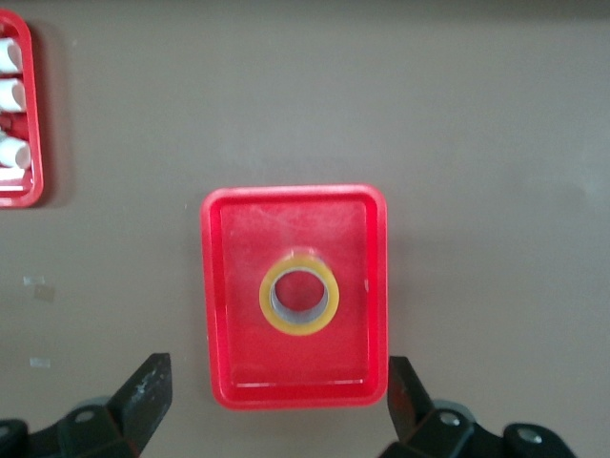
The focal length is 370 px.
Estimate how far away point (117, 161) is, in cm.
54.5
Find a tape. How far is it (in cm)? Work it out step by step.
Location: (291, 322)
Endpoints: (299, 255), (299, 335)
Apparent size = 335 − 255 = 80 px
True size ≈ 11.4 cm
Depth = focal length × true size ÷ apparent size = 370 × 11.4 ÷ 80 = 52.7 cm
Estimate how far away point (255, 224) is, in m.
0.555
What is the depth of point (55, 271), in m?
0.561
